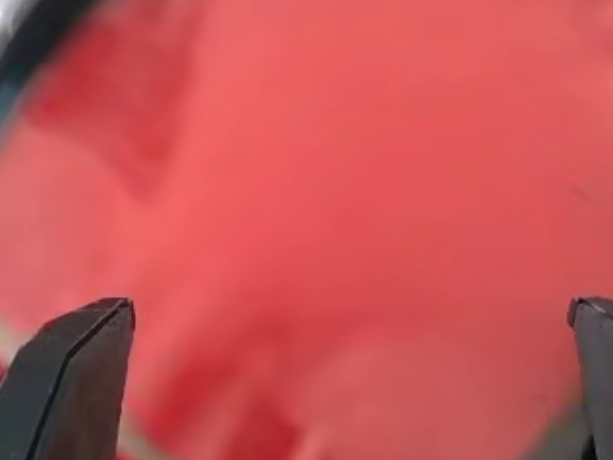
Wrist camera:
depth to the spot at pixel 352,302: 0.147 m
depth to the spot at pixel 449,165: 0.153 m
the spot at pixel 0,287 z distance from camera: 0.170 m
